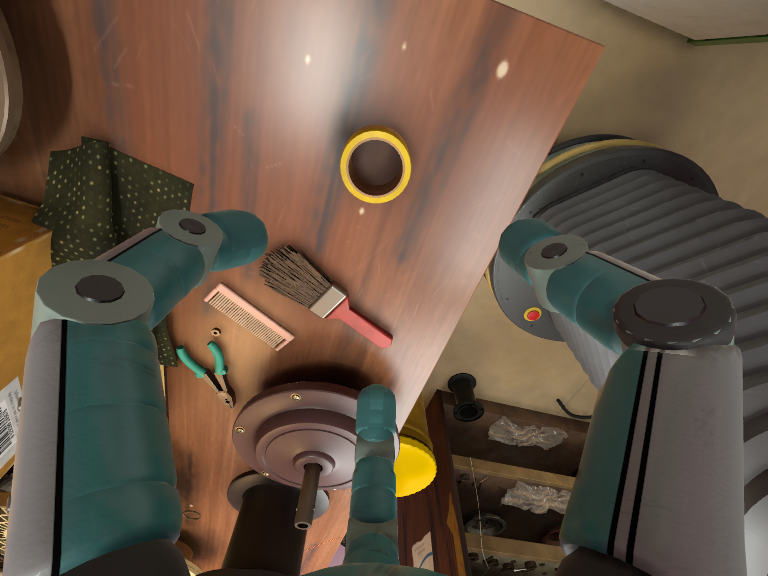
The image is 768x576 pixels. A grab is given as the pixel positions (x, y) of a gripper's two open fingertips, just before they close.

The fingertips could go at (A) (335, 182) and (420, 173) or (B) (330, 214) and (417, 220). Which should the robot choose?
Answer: A

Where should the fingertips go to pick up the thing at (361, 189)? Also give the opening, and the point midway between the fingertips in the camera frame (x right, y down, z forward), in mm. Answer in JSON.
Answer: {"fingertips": [[326, 155], [425, 167]], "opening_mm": 68, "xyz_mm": [-5, -87, 238]}

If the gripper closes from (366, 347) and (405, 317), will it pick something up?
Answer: No

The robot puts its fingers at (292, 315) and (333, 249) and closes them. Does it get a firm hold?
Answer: Yes

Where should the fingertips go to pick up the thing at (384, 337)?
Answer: [[317, 320], [351, 276]]

